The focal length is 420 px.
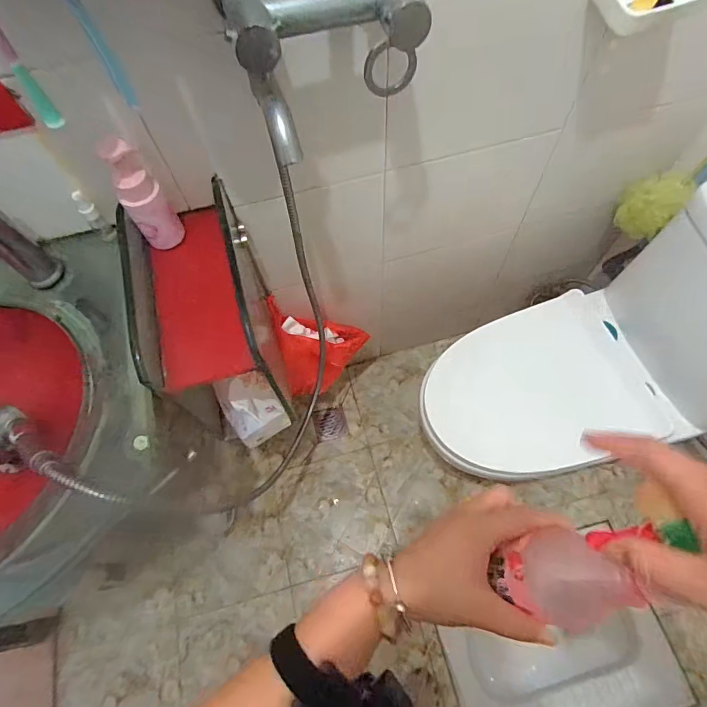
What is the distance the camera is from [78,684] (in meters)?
1.002

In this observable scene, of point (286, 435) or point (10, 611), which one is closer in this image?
point (10, 611)

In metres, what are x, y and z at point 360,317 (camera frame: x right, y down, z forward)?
(0.020, -0.099, 1.152)

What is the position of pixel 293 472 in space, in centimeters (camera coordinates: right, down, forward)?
(-17.5, 34.7, 122.4)

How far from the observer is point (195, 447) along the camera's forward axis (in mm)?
1130

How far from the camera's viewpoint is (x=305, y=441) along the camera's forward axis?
127.1 centimetres

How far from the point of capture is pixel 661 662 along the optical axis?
1.023 m

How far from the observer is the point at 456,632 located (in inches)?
40.91

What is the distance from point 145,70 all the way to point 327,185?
296mm

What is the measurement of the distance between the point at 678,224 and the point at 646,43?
0.305 m

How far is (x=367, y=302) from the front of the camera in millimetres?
1097

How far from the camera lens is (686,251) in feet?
2.491

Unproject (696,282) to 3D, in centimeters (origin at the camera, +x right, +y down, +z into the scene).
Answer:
(61.3, -12.8, 75.0)

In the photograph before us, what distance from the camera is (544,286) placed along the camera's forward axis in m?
1.239

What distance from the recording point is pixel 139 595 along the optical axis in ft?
3.496

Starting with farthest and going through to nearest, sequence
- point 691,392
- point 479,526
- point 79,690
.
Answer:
1. point 79,690
2. point 691,392
3. point 479,526

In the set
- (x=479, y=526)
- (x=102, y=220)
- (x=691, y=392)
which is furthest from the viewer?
(x=691, y=392)

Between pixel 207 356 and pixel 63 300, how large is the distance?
507 mm

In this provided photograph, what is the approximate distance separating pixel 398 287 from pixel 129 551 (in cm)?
95.6

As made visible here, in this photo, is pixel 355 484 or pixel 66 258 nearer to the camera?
pixel 66 258

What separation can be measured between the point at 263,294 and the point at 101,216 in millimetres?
284

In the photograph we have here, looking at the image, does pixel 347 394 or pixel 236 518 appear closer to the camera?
pixel 236 518

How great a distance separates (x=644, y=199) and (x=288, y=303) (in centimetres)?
85.1
